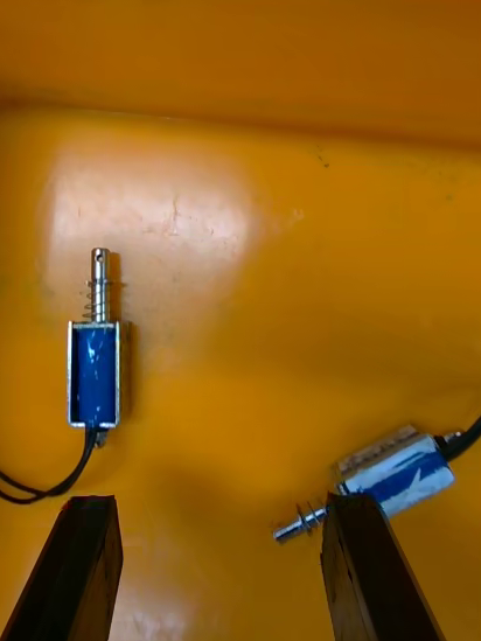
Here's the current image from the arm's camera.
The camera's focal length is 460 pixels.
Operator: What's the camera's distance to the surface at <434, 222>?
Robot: 13.9cm
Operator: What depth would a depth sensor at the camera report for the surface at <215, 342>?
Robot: 14.4cm
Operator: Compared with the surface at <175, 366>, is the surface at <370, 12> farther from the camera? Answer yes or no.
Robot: No
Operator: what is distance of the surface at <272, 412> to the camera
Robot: 14.4cm
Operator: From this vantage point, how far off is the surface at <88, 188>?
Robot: 14.4cm
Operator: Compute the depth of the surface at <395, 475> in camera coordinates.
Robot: 12.9cm
